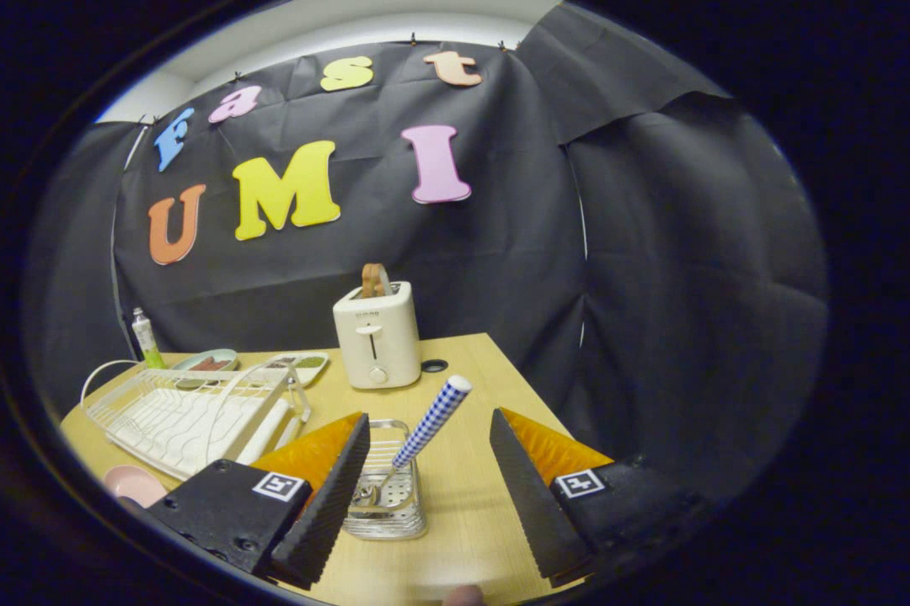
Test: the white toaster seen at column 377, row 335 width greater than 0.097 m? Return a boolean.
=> True
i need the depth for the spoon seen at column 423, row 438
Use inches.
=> Roughly 5.3 in.
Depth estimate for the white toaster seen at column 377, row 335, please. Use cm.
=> It's roughly 39.0 cm from the lens.
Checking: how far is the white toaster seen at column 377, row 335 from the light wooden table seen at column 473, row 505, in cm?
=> Just about 29.1 cm.
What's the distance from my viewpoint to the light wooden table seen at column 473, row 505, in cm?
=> 16.8 cm from the camera.
